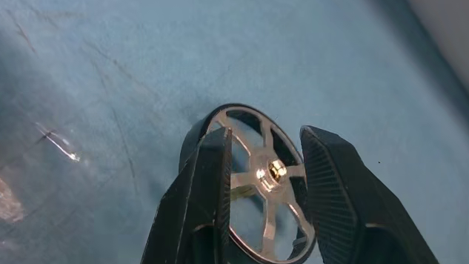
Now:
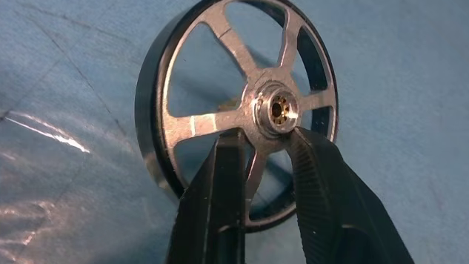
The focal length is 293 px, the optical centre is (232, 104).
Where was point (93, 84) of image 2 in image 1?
[122, 126]
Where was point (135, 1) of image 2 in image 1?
[172, 63]
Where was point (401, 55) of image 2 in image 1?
hidden
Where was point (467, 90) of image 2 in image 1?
hidden
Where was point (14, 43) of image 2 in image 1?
[71, 74]
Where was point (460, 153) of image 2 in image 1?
out of view
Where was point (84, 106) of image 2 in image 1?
[110, 143]
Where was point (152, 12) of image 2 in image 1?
[183, 77]
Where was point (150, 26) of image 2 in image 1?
[178, 88]
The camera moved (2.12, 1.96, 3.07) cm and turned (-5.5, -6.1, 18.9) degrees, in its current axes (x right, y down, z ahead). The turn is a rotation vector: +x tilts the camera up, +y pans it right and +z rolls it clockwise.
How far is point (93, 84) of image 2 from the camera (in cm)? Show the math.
In image 1: (122, 126)
Lens distortion: small
Without the rotation = (122, 126) rotated by (5.5, 6.1, -18.9) degrees = (164, 126)
Parallax in x = 164 - 93 = 71 px
Pixels from centre = 164 - 232 = -68 px
Depth = (focal length * move right - pixels from centre * move ahead) / parallax = (293 * 2.12 - (-68) * 3.07) / 71 = (621.16 - (-208.76)) / 71 = 829.92 / 71 = 11.7 cm
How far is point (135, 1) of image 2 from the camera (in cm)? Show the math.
In image 1: (172, 63)
Lens distortion: small
Without the rotation = (172, 63) rotated by (5.5, 6.1, -18.9) degrees = (188, 52)
Parallax in x = 188 - 135 = 53 px
Pixels from centre = 188 - 232 = -44 px
Depth = (focal length * move right - pixels from centre * move ahead) / parallax = (293 * 2.12 - (-44) * 3.07) / 53 = (621.16 - (-135.08)) / 53 = 756.24 / 53 = 14.3 cm
